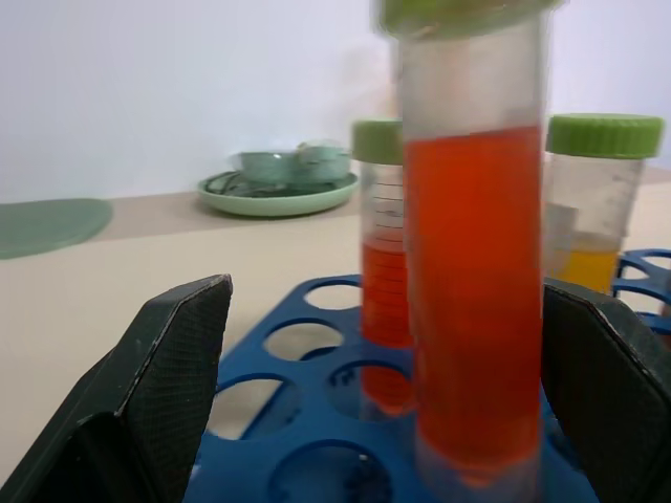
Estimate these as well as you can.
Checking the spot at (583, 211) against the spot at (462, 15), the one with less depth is the spot at (462, 15).
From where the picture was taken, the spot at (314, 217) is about 461 millimeters away.
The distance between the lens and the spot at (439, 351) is 79 millimeters.
